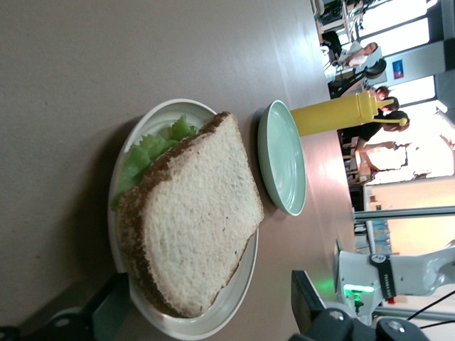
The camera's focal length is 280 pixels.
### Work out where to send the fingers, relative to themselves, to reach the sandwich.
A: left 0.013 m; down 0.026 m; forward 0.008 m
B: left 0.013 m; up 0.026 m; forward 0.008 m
B

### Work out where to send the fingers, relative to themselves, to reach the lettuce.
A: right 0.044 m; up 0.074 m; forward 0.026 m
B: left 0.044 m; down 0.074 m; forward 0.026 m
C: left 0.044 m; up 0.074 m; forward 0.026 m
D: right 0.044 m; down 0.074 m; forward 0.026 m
C

